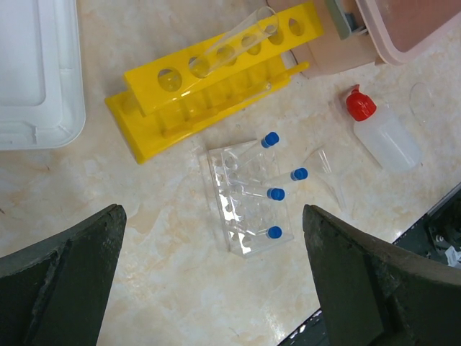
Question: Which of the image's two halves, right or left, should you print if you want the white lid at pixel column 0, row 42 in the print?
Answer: left

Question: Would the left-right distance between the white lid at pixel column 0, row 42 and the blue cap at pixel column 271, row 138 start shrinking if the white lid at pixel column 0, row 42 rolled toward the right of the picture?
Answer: yes

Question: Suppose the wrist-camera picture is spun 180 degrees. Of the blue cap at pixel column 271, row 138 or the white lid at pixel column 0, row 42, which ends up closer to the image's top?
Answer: the blue cap

